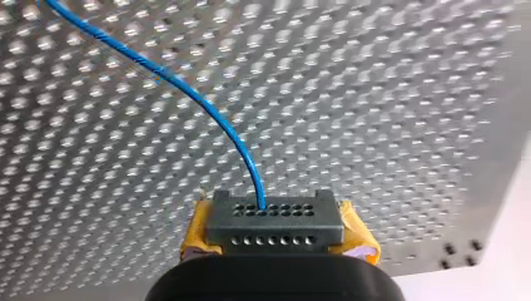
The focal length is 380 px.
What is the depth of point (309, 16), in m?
0.257
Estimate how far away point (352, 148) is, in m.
0.333
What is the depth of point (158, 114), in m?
0.298
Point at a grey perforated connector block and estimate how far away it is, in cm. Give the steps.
Location: (297, 227)
Edge pixels: (207, 222), (341, 222)
Span in the image = 341 - 207 = 134 px
Physical span ~ 4.0 cm
Distance = focal length * physical span / span in the image = 380 * 4.0 / 134 = 11.3 cm
